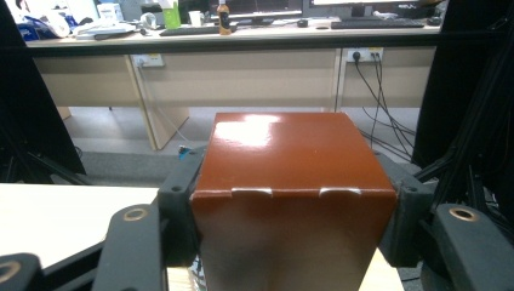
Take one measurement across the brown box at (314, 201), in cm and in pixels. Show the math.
True size ≈ 5.4 cm
Edges: (192, 201), (394, 201)
Size in the image = 394 - 192 = 202 px
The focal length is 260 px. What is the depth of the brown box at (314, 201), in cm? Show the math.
Depth = focal length × true size / size in the image = 260 × 5.4 / 202 = 7.0 cm
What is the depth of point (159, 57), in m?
1.460
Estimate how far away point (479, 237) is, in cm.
5.8
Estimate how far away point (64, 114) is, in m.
2.328
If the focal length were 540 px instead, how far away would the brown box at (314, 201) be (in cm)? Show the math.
Depth = focal length × true size / size in the image = 540 × 5.4 / 202 = 14.4 cm
